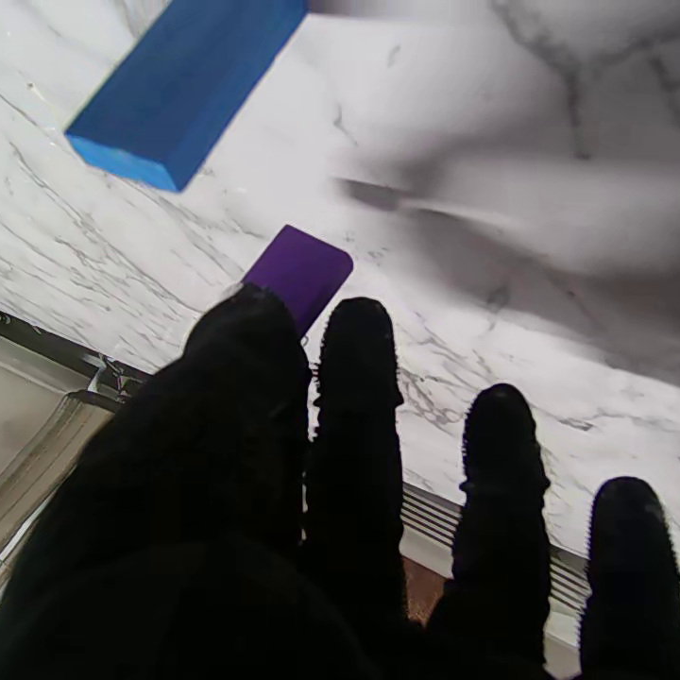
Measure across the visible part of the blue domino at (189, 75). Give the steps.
Actual size ≈ 2.0 cm
Edge pixels: (138, 40), (239, 110)
Apparent size = √((239 − 138)² + (110 − 40)²) = 123 px
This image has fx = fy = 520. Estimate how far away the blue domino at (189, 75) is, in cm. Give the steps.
Depth = focal length × actual size ÷ apparent size = 520 × 2.0 ÷ 123 = 8.5 cm
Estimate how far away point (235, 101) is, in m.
0.083
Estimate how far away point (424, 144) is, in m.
0.107
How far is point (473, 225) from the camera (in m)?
0.122
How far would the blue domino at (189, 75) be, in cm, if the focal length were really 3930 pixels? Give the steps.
Depth = focal length × actual size ÷ apparent size = 3930 × 2.0 ÷ 123 = 63.9 cm
